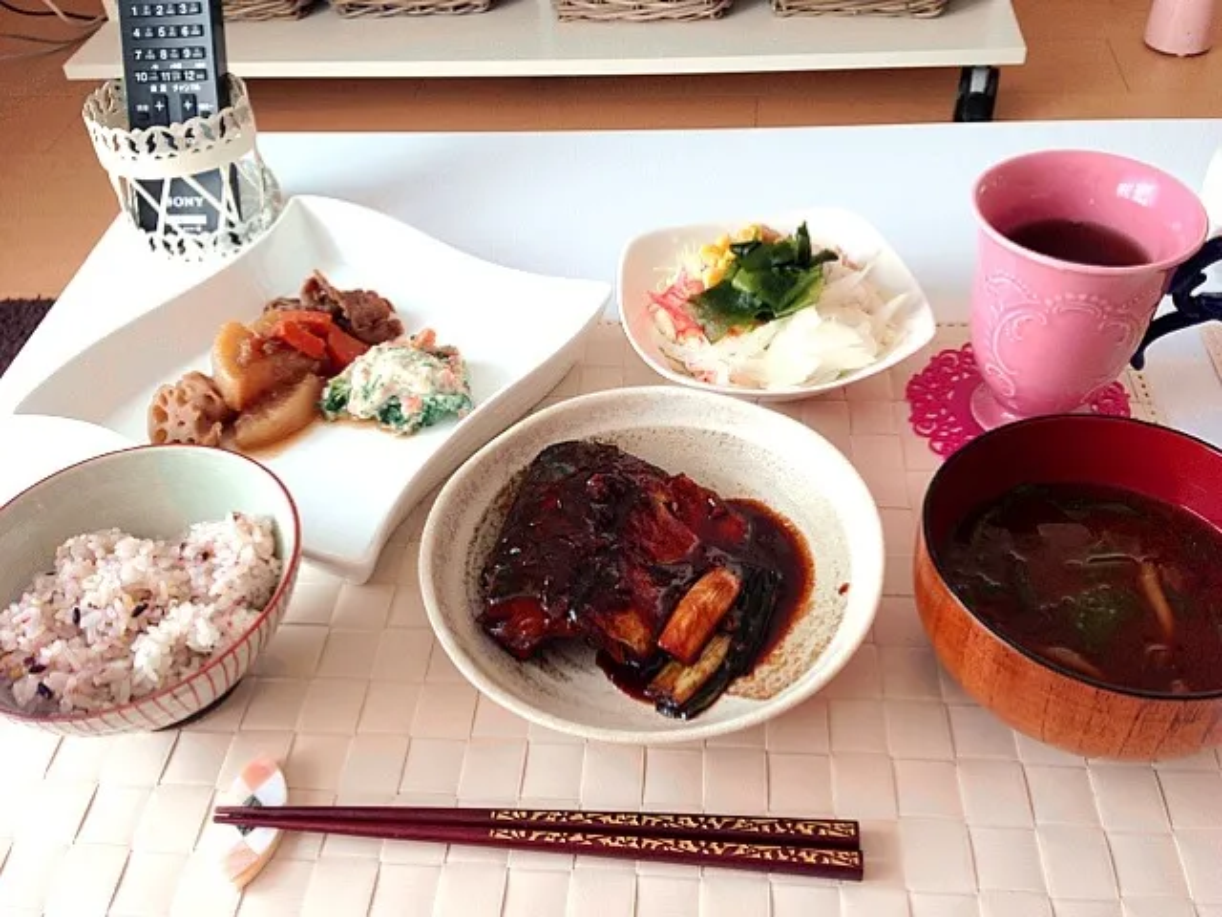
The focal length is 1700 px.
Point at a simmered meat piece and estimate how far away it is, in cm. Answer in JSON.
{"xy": [598, 551], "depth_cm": 65.0}
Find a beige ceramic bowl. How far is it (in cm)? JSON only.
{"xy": [707, 459], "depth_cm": 71.2}
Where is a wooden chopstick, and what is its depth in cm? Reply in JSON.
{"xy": [575, 841], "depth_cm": 59.2}
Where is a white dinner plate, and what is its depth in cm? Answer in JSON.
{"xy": [350, 455], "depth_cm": 75.0}
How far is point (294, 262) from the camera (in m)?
0.863
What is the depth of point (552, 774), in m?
0.620
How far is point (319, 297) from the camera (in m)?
0.812
